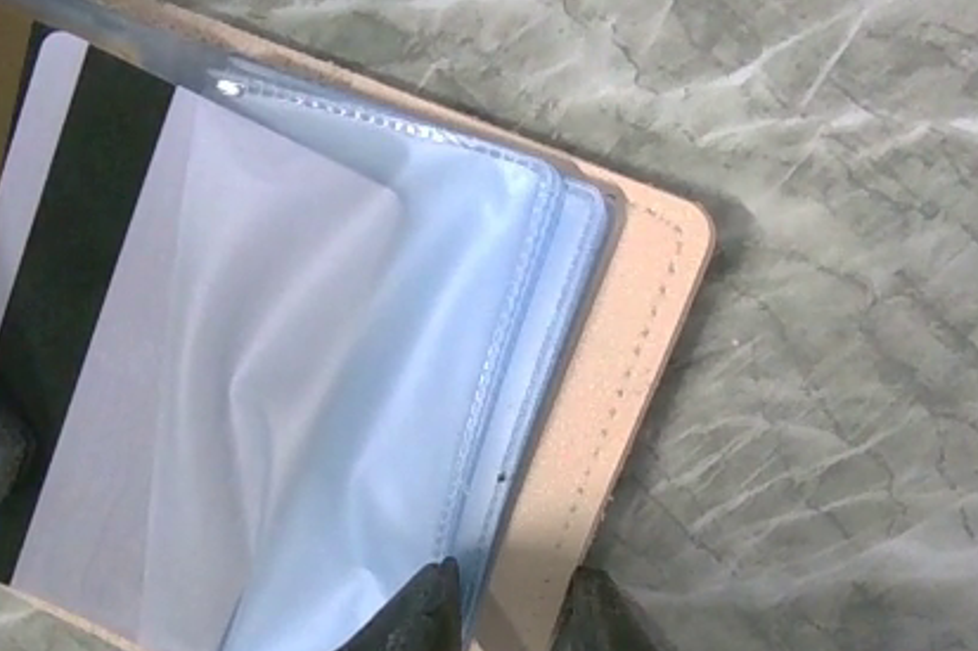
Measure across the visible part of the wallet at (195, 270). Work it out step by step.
Actual span ≈ 9.7 cm
Endpoints: (59, 615), (283, 49)
Span in the image = √((283 - 59)² + (615 - 49)²) = 609 px
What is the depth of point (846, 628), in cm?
14.3
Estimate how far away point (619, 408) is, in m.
0.145
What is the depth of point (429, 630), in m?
0.115
